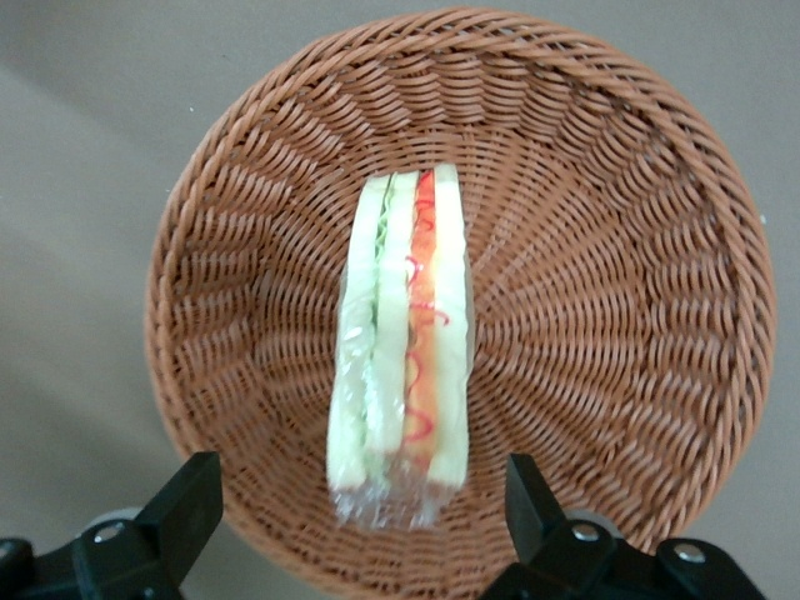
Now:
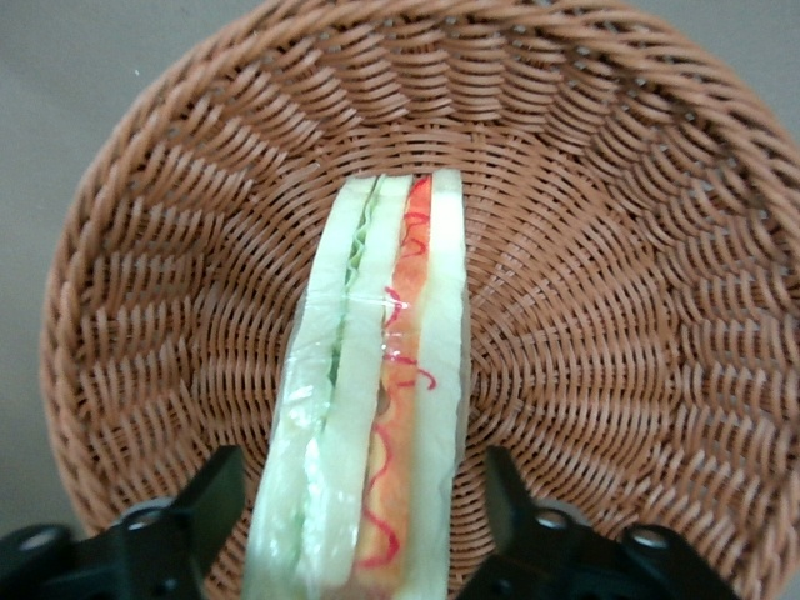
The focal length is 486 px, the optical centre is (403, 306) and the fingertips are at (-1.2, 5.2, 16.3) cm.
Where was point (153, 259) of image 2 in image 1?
[221, 255]
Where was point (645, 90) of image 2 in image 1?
[591, 90]
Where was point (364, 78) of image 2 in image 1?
[374, 99]
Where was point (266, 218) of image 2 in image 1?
[305, 215]
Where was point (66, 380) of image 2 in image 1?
[167, 352]
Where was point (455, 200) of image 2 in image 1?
[453, 187]
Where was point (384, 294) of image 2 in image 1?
[405, 261]
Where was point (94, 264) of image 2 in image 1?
[181, 261]
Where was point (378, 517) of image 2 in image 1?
[416, 409]
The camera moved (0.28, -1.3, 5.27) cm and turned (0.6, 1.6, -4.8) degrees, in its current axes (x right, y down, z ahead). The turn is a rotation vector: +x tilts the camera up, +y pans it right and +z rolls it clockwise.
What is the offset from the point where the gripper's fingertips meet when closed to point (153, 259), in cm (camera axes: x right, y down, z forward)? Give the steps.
Match in image 1: (221, 255)
Lens distortion: small
With the camera's turn undone = (221, 255) rotated by (-0.6, -1.6, 4.8) degrees = (210, 244)
Parallax in x = 210 - 153 = 57 px
Pixels from centre = 210 - 403 = -193 px
Depth = (focal length * move right - pixels from centre * move ahead) / parallax = (486 * 0.28 - (-193) * 5.27) / 57 = (136.08 - (-1017.11)) / 57 = 1153.19 / 57 = 20.2 cm
Right of the camera = (x - centre x) * depth / focal length = (153 - 403) * 20.2 / 486 = -10.4 cm
Down from the camera = (y - centre y) * depth / focal length = (259 - 306) * 20.2 / 486 = -2.0 cm
From the fingertips = (right, down, depth) - fingertips = (-10.4, -2.0, 20.2) - (-1.2, 5.2, 16.3) = (-9.2, -7.2, 3.9) cm
Between the fingers? no
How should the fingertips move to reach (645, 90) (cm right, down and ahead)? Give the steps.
Match in image 1: (591, 90)
Lens distortion: small
With the camera's turn undone = (591, 90) rotated by (-0.6, -1.6, 4.8) degrees = (592, 114)
Parallax in x = 592 - 645 = -53 px
Pixels from centre = 592 - 403 = 189 px
Depth = (focal length * move right - pixels from centre * move ahead) / parallax = (486 * 0.28 - 189 * 5.27) / (-53) = (136.08 - 996.03) / (-53) = -859.95 / (-53) = 16.2 cm
Right of the camera = (x - centre x) * depth / focal length = (645 - 403) * 16.2 / 486 = 8.1 cm
Down from the camera = (y - centre y) * depth / focal length = (90 - 306) * 16.2 / 486 = -7.2 cm
From the fingertips = (right, down, depth) - fingertips = (8.1, -7.2, 16.2) - (-1.2, 5.2, 16.3) = (9.3, -12.4, -0.1) cm
Between the fingers? no
